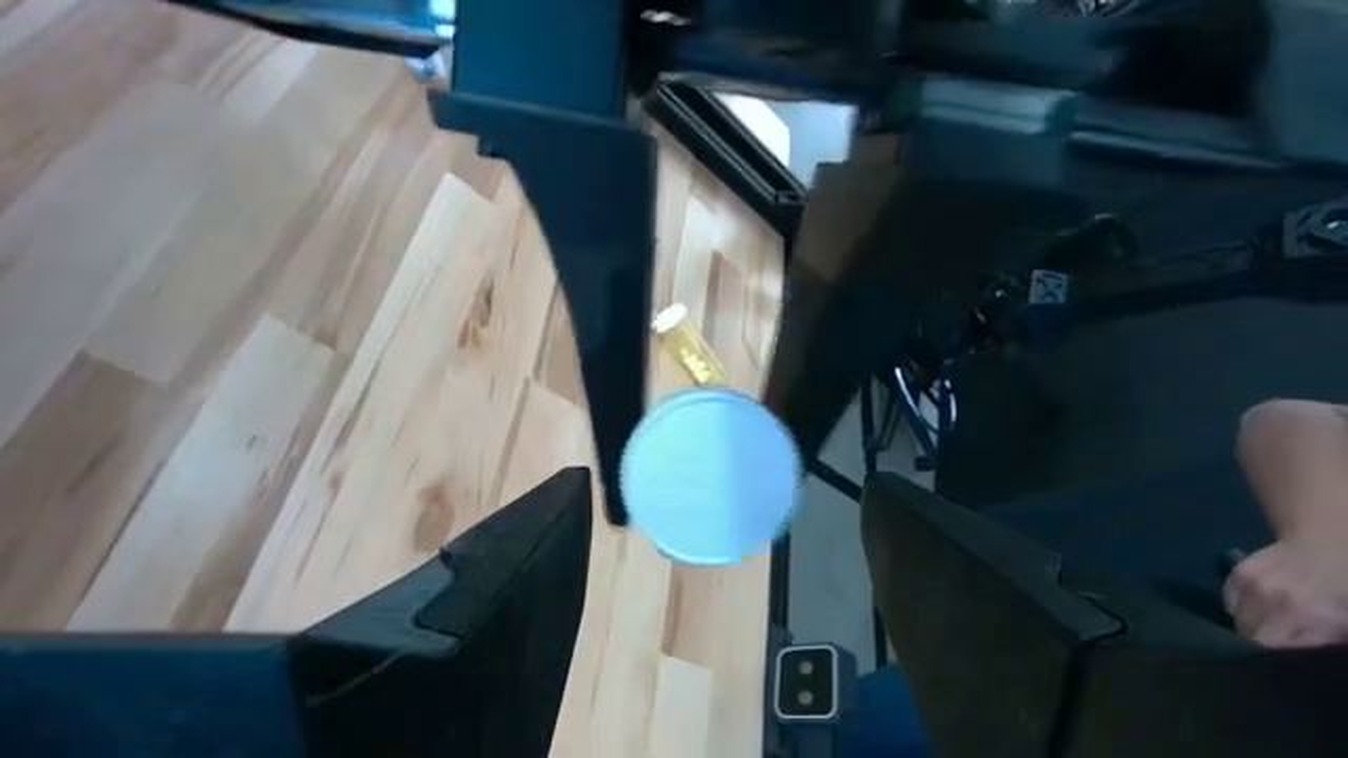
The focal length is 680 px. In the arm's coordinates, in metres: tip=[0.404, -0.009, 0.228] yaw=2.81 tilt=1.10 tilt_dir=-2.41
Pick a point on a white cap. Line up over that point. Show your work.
White cap: at (708, 474)
Where the gripper would land: (741, 503)
Offset right in the image ≈ -0.012 m
Offset up in the image ≈ 0.000 m
Image right, in the arm's axes = (cos(yaw), sin(yaw)) = (cos(2.81), sin(2.81)) = (-0.946, 0.326)
Image up, in the arm's axes = (-sin(yaw), cos(yaw)) = (-0.326, -0.946)
Move = offset right × image right + offset up × image up = -0.012 × (-0.946, 0.326) + 0.000 × (-0.326, -0.946) = (0.011, -0.004) m
Target = tip + move = (0.404, -0.009) + (0.011, -0.004) = (0.415, -0.013) m
Length of the move = √(0.011² + (-0.004)²) = 0.012 m
Lined up to begin with (within 0.02 m)? 0.012 < 0.02, so yes
